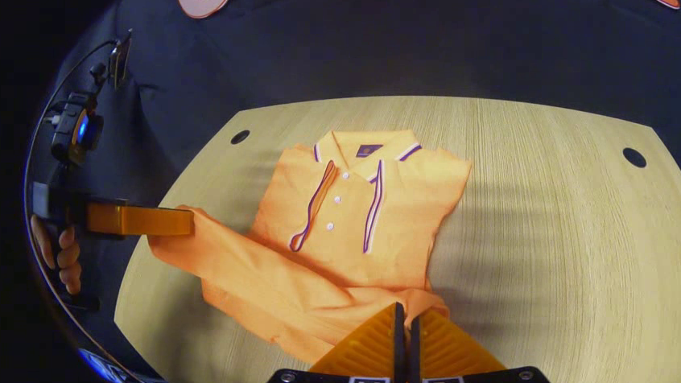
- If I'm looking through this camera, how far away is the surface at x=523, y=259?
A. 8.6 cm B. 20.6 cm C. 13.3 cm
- B
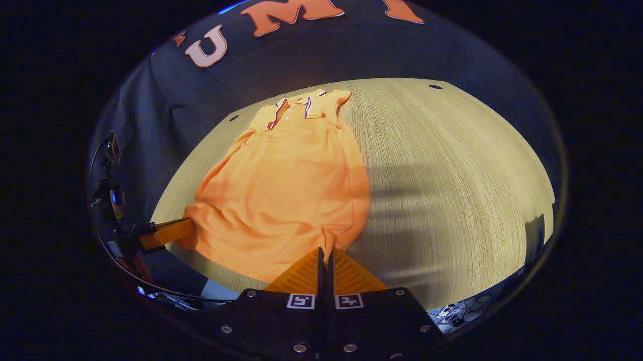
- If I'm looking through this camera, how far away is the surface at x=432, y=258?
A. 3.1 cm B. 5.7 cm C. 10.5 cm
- C
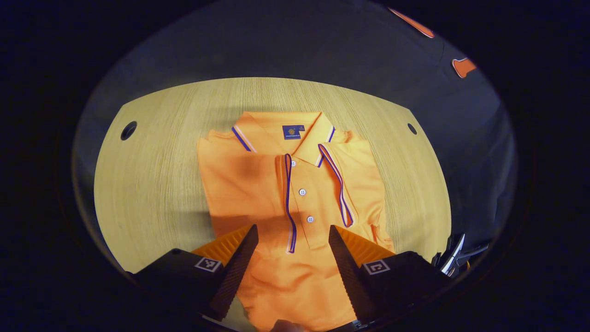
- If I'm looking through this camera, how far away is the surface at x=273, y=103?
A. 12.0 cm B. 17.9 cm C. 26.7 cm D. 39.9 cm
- C
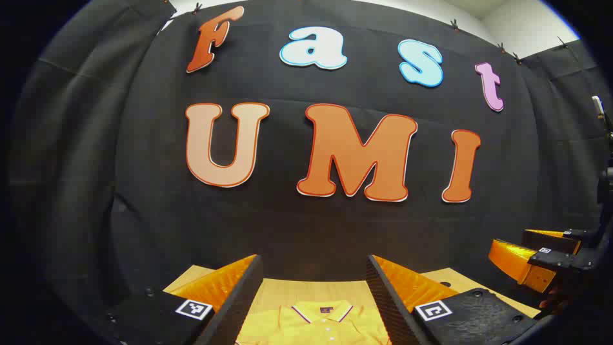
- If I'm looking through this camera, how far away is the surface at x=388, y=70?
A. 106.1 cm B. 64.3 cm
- B
